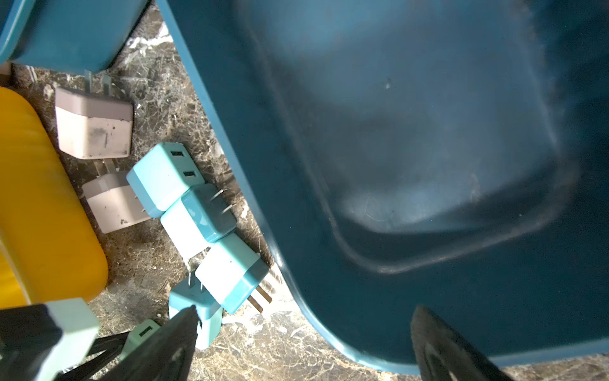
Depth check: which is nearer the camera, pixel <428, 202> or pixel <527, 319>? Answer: pixel <527, 319>
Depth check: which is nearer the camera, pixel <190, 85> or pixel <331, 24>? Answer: pixel <331, 24>
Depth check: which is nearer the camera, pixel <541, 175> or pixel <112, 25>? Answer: pixel <541, 175>
